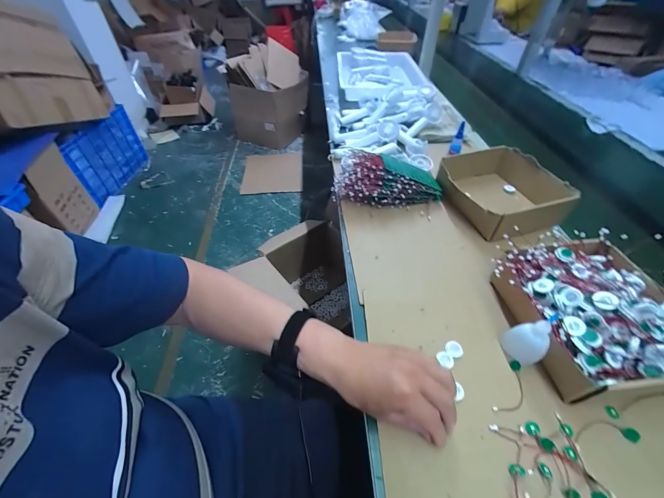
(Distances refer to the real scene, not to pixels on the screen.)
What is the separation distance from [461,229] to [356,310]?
0.285 m

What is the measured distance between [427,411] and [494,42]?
6.905ft

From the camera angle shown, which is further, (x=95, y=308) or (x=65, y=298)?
(x=95, y=308)

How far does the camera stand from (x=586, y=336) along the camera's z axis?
1.168 feet

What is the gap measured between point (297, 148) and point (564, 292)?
7.211ft

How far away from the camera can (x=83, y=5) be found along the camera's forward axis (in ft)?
6.001

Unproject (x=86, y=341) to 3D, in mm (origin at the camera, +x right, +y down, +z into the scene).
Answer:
(-228, 86, 268)

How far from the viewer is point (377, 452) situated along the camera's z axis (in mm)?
332

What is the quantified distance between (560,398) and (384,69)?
48.00 inches

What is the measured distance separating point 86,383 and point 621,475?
1.838 ft

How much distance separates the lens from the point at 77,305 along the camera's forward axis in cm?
25.8

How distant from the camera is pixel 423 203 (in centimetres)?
63.9

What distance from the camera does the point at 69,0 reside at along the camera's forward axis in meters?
1.762

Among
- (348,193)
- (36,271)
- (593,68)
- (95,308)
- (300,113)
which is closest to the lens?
(36,271)

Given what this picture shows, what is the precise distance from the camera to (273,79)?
2.085 meters

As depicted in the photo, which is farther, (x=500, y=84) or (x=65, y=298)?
(x=500, y=84)

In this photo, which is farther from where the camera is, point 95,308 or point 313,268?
point 313,268

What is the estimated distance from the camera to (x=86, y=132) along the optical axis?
1.630 m

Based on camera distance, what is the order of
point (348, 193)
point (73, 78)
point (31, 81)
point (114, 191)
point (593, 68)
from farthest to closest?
point (114, 191) → point (73, 78) → point (31, 81) → point (593, 68) → point (348, 193)

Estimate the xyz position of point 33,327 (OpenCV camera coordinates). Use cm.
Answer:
(-23.4, 6.1, 22.6)

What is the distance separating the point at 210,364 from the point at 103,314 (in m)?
0.947

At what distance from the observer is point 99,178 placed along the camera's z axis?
1.751m

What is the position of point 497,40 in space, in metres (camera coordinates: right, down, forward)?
(0.951, -1.197, 1.656)
